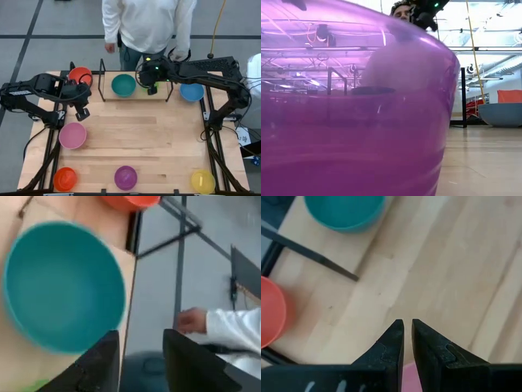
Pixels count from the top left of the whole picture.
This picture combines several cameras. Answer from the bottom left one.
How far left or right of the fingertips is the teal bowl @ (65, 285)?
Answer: 7 cm left
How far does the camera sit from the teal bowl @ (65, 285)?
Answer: 33 cm
